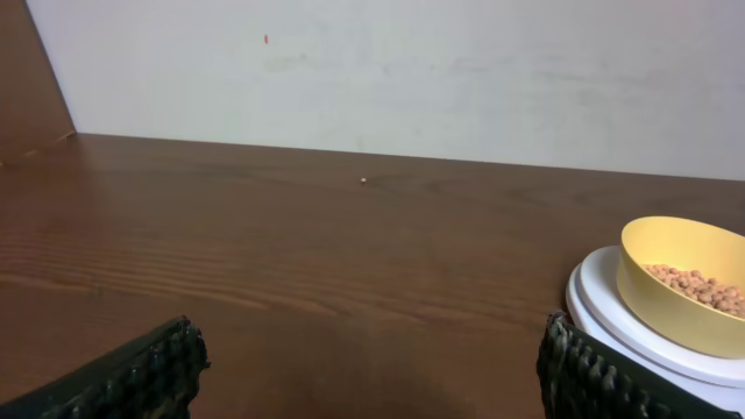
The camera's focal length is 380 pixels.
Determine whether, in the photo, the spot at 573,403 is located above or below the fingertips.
below
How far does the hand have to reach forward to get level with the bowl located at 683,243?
198 mm
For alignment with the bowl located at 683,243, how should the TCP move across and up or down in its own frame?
right: 258 mm; down: 90 mm
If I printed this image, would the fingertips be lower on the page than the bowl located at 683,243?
yes
